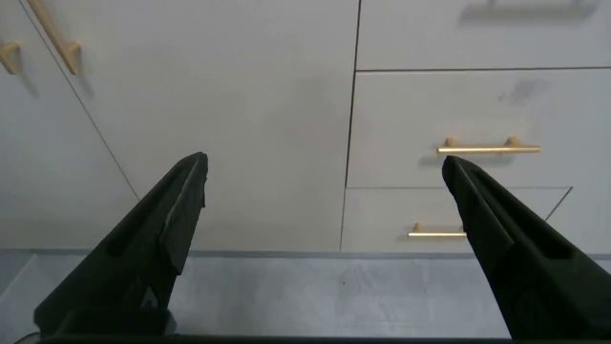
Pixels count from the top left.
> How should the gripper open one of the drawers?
Grip its bar handle and pull straight out.
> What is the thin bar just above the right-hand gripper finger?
It is a gold-coloured handle on a drawer front.
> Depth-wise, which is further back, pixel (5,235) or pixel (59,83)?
Pixel (5,235).
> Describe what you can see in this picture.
Pale cabinet fronts with slim bar handles stand above a plain grey surface. Two dark gripper fingers reach in from the lower left and lower right. Nothing is being held between them.
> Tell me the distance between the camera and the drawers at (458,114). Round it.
~42 centimetres.
